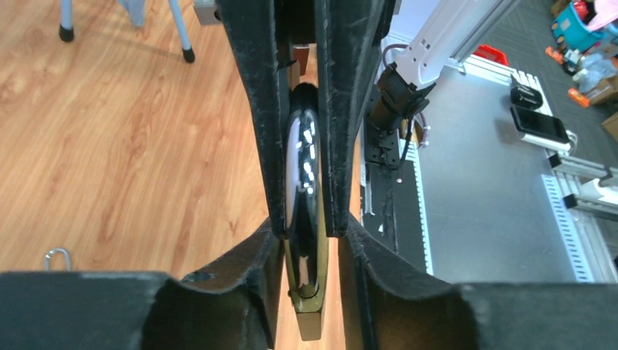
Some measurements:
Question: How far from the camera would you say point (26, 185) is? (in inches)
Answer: 15.8 in

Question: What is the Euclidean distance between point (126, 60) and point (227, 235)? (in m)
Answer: 0.356 m

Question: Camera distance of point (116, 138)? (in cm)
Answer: 46.7 cm

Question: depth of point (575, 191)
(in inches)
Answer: 29.4 in

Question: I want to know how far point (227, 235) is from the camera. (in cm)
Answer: 45.2 cm

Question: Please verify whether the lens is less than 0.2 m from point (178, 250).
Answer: no

